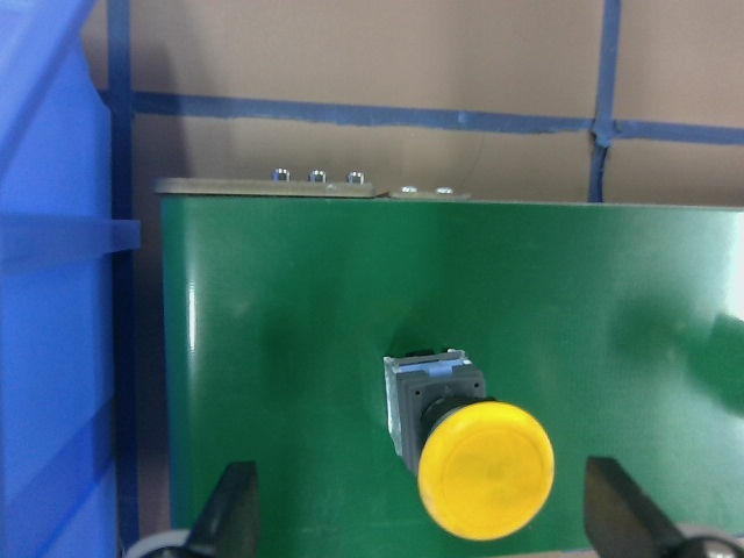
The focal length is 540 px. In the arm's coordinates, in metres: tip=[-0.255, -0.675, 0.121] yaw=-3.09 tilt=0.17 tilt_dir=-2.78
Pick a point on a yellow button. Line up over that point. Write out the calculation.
Yellow button: at (485, 469)
Going straight down, the gripper lands at: (416, 474)
Gap right in the picture ~ 0.017 m
Gap up in the picture ~ 0.004 m
Picture right, in the arm's axes = (cos(yaw), sin(yaw)) = (cos(-3.09), sin(-3.09)) = (-0.999, -0.052)
Picture up, in the arm's axes = (-sin(yaw), cos(yaw)) = (0.052, -0.999)
Move = gap right * picture right + gap up * picture up = 0.017 * (-0.999, -0.052) + 0.004 * (0.052, -0.999) = (-0.017, -0.005) m
Goal = tip + move = (-0.255, -0.675) + (-0.017, -0.005) = (-0.272, -0.680) m
Length of the move = sqrt((-0.017)**2 + (-0.005)**2) = 0.018 m
Lined up before moving (within 0.02 m)? 0.018 < 0.02, so yes
